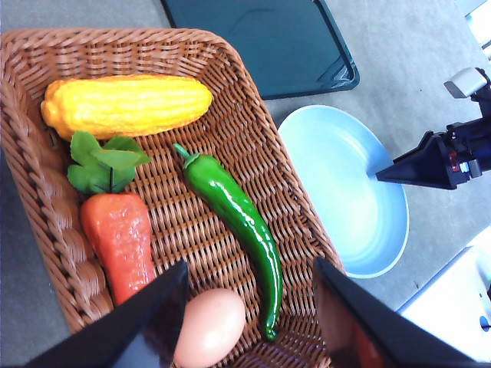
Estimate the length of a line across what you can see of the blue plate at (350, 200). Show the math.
Physical size ≈ 20.6 cm
Opposite edges: (314, 105), (393, 265)
Size in pixels = sqrt((393 - 314)^2 + (265 - 105)^2) = 178 px
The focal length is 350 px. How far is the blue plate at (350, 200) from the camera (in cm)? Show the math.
Distance from the camera = focal length * physical size / size in pixels = 350 * 20.6 / 178 = 40.5 cm
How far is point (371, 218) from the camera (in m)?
0.432
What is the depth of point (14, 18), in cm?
29.2
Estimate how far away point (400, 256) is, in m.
0.404
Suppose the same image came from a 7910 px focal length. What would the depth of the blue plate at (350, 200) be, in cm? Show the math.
Distance from the camera = focal length * physical size / size in pixels = 7910 * 20.6 / 178 = 915.4 cm
